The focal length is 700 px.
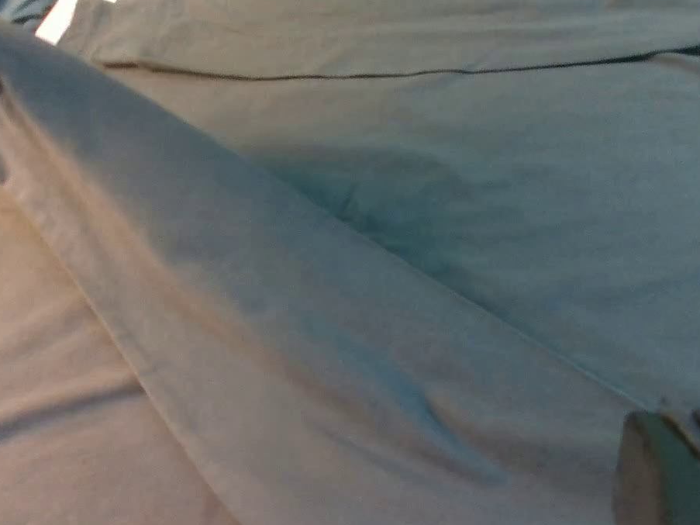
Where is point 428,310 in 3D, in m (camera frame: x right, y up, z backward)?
(0.046, -0.028, -0.408)

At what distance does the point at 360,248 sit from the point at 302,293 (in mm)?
46

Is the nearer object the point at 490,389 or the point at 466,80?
the point at 490,389

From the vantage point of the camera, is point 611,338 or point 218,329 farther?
point 218,329

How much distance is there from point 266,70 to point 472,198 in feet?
0.74

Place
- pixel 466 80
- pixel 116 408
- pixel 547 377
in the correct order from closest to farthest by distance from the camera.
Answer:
pixel 547 377 < pixel 116 408 < pixel 466 80

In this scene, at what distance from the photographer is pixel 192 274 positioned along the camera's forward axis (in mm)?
460

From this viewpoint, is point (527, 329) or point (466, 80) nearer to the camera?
point (527, 329)

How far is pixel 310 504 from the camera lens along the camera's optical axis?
1.195 feet

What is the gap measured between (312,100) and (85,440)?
284mm

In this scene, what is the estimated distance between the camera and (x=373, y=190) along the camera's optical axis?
47.2 cm

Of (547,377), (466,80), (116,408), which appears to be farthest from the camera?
(466,80)

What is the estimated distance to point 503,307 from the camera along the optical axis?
1.296ft

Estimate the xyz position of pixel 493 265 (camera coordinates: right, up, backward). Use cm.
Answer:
(8.5, -0.2, -41.2)

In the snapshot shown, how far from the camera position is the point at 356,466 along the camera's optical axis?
1.208ft

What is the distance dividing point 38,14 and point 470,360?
577 millimetres

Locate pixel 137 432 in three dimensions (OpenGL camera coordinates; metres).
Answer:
(-0.123, -0.099, -0.421)

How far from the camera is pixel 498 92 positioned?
49.1cm

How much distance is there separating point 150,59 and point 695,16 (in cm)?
43.7

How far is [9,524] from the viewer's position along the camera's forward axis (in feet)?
1.35

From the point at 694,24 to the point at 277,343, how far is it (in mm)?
354

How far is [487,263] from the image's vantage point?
41.5cm

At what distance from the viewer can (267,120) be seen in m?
0.54
